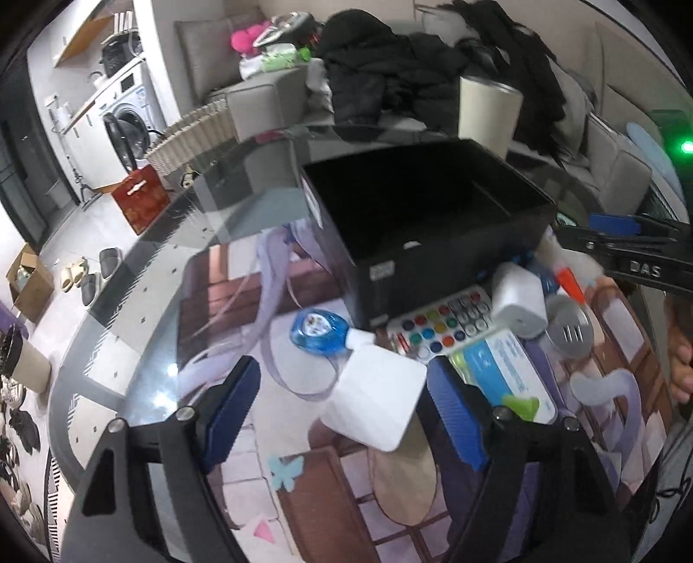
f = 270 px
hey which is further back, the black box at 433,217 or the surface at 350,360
black box at 433,217
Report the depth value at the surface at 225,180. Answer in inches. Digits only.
14.9
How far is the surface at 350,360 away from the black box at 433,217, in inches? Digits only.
6.8
